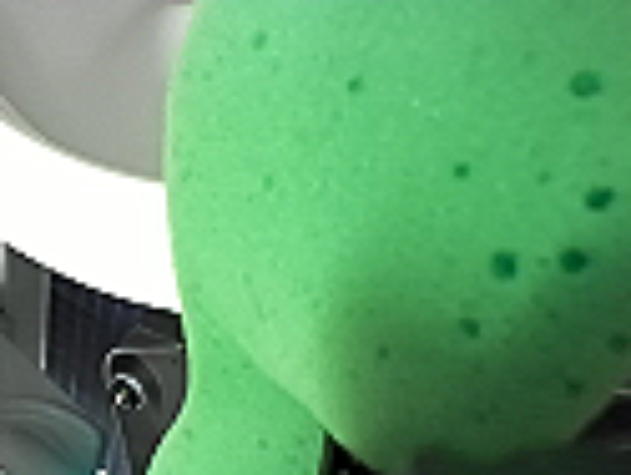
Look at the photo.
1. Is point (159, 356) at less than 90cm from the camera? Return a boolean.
True
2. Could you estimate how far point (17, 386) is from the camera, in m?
0.835m.
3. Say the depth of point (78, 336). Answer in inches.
41.1in.
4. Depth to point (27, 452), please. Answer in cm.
74.9cm.
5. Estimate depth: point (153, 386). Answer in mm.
543mm.
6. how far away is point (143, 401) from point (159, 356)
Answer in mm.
78mm.
